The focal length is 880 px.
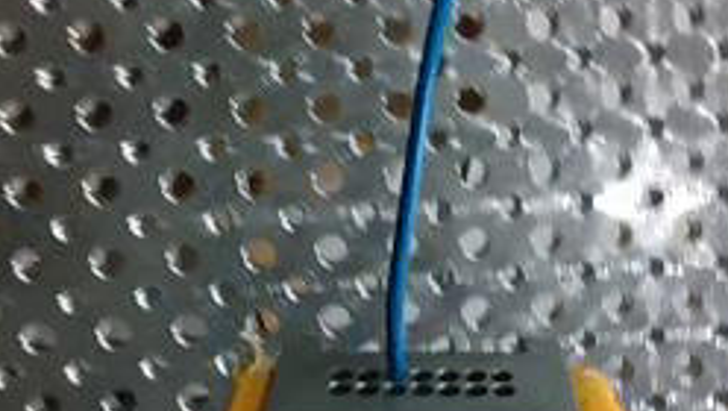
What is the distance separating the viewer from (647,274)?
245 millimetres

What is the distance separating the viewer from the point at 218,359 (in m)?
0.244

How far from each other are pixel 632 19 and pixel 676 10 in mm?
12

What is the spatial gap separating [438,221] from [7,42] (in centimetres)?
12.2

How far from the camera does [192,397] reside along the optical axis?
24.6 cm

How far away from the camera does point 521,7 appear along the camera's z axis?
240mm

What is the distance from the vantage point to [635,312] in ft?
0.805

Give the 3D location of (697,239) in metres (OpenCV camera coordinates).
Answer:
(0.094, 0.009, 0.245)

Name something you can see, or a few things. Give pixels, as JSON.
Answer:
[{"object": "dark grey connector", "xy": [421, 403]}, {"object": "blue cable", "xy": [415, 162]}]

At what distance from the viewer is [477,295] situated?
0.802 feet

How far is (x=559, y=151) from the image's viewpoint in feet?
0.796

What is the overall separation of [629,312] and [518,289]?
0.033 m

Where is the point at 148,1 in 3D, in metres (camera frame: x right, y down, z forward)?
(-0.056, -0.053, 0.239)

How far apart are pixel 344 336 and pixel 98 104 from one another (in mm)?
90

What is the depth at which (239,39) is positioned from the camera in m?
0.240
